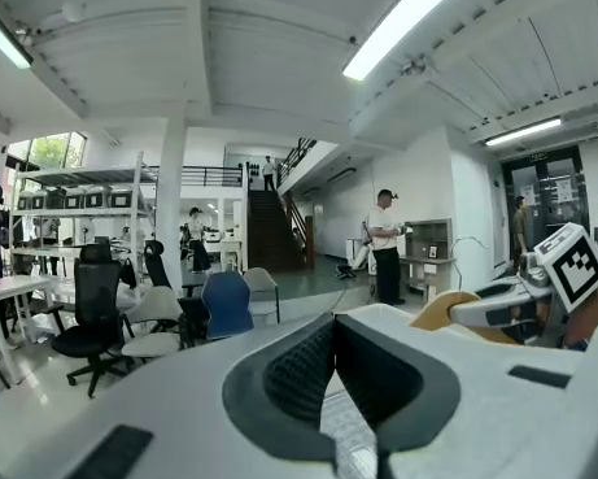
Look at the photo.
If I'm looking through this camera, how far away is the spot at (332, 284)? I need it in feet. Number only.
10.4
If I'm looking through this camera, how far away is the spot at (284, 123)? I need it in feet. Number only.
8.0
If I'm looking through this camera, how far away is the spot at (263, 123)? I need it in feet. Number only.
7.7
If I'm looking through this camera, how far away is the spot at (173, 182)? I need it in feet. Number only.
6.8
